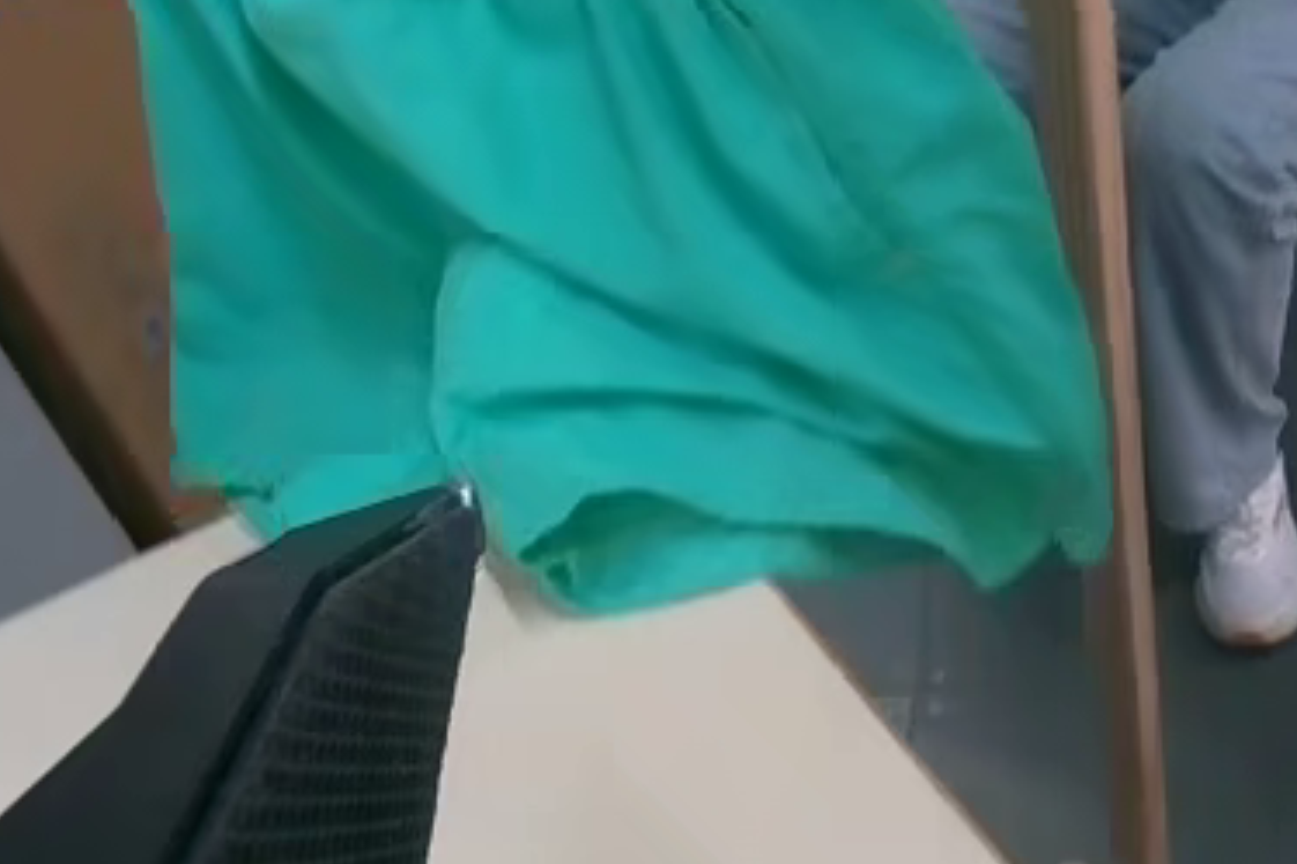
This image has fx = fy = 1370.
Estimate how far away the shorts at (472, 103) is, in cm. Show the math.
Real span ≈ 24.2 cm
Edge pixels: (158, 157), (955, 22)
Apparent span = √((955 − 158)² + (157 − 22)²) = 808 px
Distance = focal length × real span / apparent span = 1370 × 24.2 / 808 = 41.0 cm
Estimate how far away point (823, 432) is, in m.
0.404
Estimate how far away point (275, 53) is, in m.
0.375
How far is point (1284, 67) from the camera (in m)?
1.156
